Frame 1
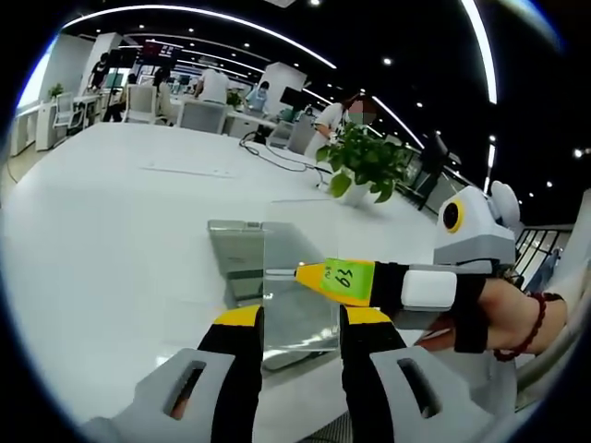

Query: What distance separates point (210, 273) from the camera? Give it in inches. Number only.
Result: 9.3
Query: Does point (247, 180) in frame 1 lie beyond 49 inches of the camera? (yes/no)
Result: No
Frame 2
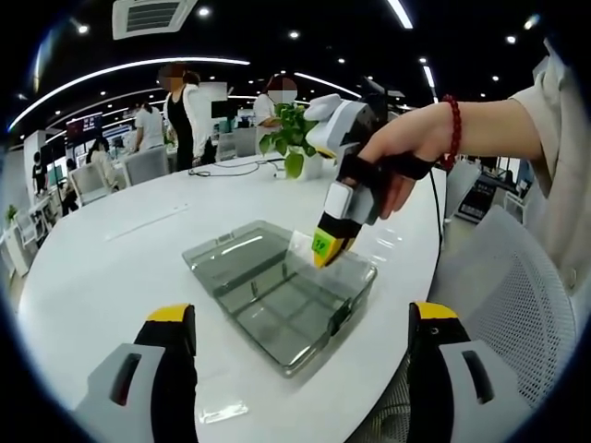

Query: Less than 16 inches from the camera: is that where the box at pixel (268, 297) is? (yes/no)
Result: Yes
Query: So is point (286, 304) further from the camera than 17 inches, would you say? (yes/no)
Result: No
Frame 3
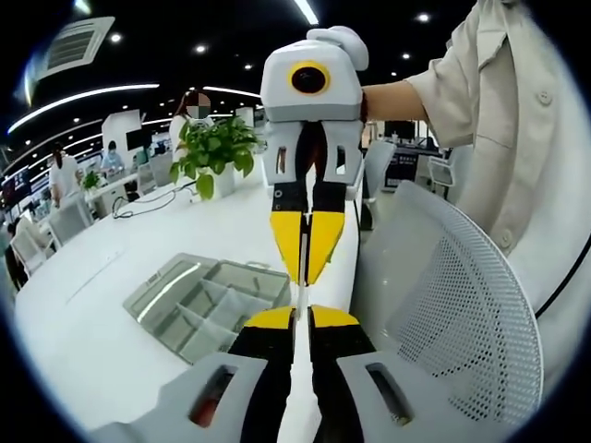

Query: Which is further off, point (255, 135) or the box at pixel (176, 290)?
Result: point (255, 135)
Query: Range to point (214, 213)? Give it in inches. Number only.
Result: 22.0
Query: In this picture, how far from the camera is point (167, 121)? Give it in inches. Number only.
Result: 166.8
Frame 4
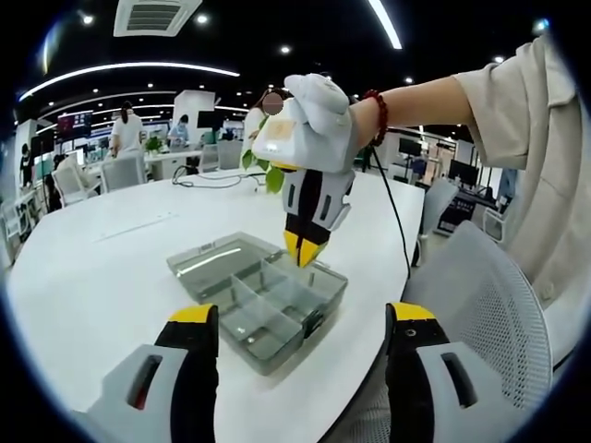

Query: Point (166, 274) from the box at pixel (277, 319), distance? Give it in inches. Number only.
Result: 8.6
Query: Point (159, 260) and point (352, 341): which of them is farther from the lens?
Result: point (159, 260)
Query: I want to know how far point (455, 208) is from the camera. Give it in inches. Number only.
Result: 83.1
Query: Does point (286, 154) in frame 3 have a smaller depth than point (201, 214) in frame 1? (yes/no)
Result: Yes
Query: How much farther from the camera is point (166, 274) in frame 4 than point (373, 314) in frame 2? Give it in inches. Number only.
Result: 2.0
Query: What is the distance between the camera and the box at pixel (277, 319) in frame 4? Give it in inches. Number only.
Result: 7.3
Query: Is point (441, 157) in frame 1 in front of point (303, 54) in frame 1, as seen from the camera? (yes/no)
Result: Yes
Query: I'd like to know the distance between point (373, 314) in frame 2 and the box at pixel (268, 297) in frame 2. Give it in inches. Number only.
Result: 5.3
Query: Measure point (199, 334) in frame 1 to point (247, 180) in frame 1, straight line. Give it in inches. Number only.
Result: 18.1
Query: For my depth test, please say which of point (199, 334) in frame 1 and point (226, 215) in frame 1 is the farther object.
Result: point (226, 215) in frame 1
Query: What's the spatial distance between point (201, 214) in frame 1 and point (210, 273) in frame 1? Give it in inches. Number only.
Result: 5.5
